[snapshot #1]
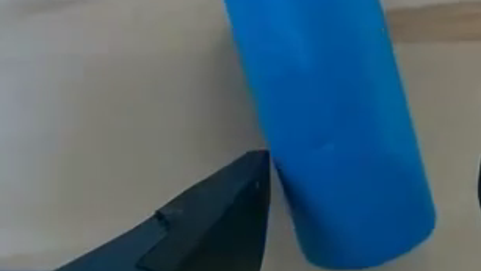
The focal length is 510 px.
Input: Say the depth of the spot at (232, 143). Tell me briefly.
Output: The spot at (232, 143) is at a depth of 12.3 cm.
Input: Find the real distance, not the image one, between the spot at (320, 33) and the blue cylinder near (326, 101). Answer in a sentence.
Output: Measured point to point, the spot at (320, 33) and the blue cylinder near (326, 101) are 1.3 cm apart.
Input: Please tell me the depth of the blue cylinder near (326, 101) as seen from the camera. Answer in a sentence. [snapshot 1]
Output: The blue cylinder near (326, 101) has a depth from the camera of 9.6 cm.
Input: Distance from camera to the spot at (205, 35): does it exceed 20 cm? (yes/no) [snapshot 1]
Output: No
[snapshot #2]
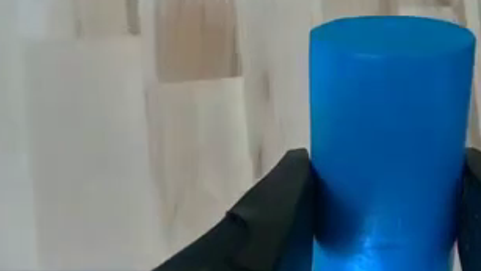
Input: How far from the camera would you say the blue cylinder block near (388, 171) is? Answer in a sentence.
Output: The distance from the camera to the blue cylinder block near (388, 171) is 8.5 cm.
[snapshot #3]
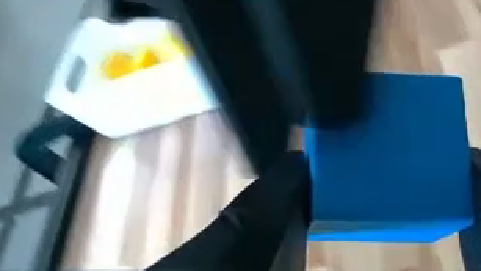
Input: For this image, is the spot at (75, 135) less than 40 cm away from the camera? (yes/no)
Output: No
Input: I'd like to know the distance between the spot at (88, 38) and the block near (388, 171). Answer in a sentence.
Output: Measured point to point, the spot at (88, 38) and the block near (388, 171) are 61.2 cm apart.
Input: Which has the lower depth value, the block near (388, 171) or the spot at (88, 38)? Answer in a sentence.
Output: Looking at the block near (388, 171) and the spot at (88, 38), the camera sits closer to the block near (388, 171).
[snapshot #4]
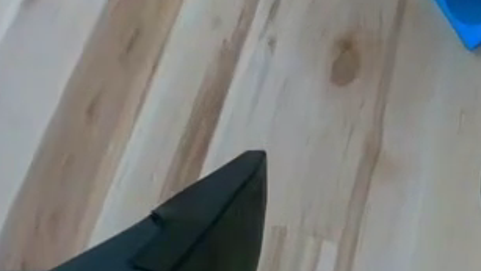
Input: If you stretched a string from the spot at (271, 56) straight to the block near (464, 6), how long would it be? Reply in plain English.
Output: Straight-line distance, the spot at (271, 56) to the block near (464, 6): 12.9 cm.
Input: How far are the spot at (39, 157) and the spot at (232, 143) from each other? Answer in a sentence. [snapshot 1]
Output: The actual distance between the spot at (39, 157) and the spot at (232, 143) is close to 4.2 cm.
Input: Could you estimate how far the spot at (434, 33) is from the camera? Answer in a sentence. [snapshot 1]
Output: Along the camera's viewing axis, the spot at (434, 33) is 11.7 cm out.
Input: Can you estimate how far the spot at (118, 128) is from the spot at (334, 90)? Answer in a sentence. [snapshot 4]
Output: From the spot at (334, 90) to the spot at (118, 128) it is 12.8 cm.
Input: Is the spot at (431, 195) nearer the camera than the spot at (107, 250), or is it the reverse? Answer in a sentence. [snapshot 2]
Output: In the comparison between the spot at (431, 195) and the spot at (107, 250), the closer to the camera is the spot at (431, 195).
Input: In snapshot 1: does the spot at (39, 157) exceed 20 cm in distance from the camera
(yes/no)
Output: No
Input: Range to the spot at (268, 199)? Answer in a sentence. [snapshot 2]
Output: The range from the camera to the spot at (268, 199) is 8.2 cm.
